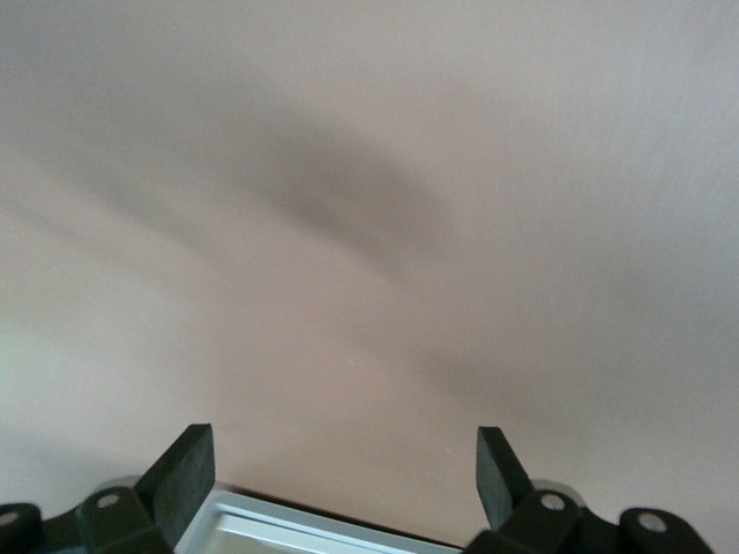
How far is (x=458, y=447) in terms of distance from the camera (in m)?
0.295

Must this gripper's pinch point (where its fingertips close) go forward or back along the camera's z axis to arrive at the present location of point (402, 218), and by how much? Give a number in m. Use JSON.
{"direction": "forward", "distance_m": 0.048}

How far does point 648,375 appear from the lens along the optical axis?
0.237m

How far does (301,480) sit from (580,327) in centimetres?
23.9

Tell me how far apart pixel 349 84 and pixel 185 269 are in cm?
13.9

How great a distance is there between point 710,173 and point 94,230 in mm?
300

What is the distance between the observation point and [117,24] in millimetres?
187

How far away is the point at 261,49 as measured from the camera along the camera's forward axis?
0.183 metres

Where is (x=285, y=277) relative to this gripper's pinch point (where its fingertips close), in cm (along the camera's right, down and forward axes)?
(-3.7, -6.5, 7.9)

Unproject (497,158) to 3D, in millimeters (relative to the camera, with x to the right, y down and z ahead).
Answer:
(53, -53, 190)

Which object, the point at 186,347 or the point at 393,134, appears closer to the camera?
the point at 393,134

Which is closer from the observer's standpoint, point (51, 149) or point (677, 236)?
point (677, 236)

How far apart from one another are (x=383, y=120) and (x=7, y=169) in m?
0.204

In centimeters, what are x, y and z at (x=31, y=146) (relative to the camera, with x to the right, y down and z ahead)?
(-17.4, -6.9, 22.6)

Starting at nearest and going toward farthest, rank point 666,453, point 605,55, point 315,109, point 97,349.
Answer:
point 605,55 → point 315,109 → point 666,453 → point 97,349

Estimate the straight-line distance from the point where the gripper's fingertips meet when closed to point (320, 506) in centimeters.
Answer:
23.5

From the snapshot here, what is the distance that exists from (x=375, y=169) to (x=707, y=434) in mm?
239

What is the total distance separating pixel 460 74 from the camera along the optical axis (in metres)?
0.175

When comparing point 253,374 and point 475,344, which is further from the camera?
point 253,374

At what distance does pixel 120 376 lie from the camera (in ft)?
1.031

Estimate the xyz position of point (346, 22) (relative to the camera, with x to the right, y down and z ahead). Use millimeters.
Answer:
(-10, -101, 172)

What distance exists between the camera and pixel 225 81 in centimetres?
19.2

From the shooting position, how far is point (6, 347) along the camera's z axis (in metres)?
0.318

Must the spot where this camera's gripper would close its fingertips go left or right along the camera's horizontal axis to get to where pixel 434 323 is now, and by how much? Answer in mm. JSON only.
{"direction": "right", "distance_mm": 44}

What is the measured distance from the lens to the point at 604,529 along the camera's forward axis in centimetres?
10.3

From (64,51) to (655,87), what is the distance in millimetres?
246

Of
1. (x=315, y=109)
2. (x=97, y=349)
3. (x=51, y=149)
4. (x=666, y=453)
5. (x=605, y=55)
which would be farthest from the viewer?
(x=97, y=349)
